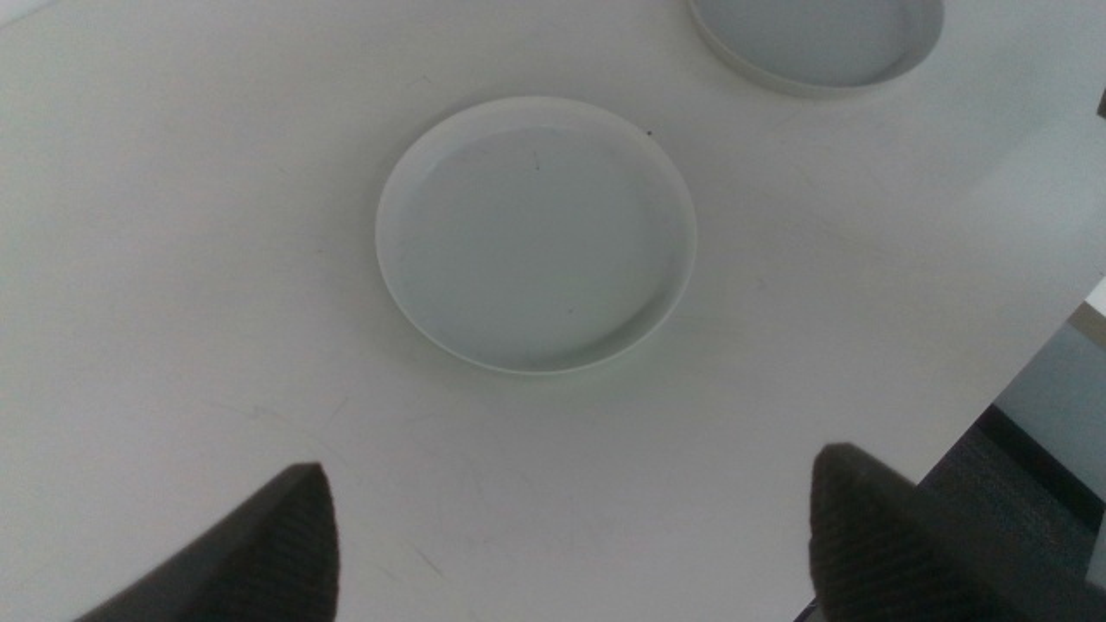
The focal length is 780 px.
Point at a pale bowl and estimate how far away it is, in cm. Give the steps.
Pixel: (536, 232)
Edge pixels: (375, 234), (695, 234)
Span in pixels = 695 - 375 = 320 px
Physical span ≈ 18.9 cm
Distance from the camera = focal length · physical span / span in pixels = 780 · 18.9 / 320 = 46.1 cm
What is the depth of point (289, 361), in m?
0.43
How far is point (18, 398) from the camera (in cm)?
41.8
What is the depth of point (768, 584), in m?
0.39
